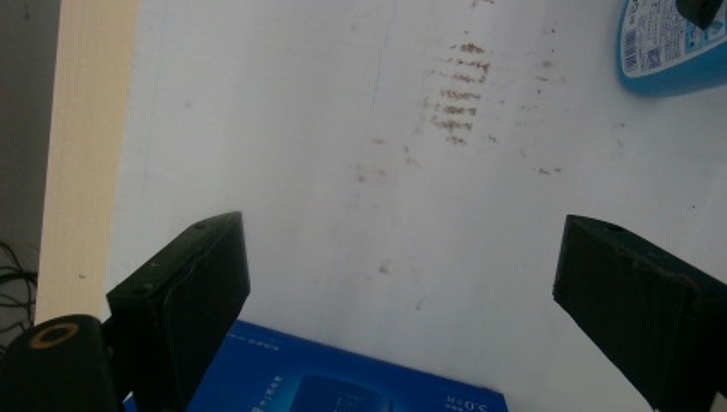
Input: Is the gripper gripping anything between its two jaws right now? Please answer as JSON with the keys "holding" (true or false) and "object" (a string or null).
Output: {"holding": false, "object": null}
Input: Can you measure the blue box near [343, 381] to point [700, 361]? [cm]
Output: 25
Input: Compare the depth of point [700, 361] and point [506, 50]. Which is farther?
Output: point [506, 50]
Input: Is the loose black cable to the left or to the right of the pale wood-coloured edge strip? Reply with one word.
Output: Left
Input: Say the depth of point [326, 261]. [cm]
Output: 31
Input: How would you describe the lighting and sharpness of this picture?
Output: The lighting is dim and uneven, and the image looks slightly soft and grainy.
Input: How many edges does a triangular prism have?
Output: Nine edges
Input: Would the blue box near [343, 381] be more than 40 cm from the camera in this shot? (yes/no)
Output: no
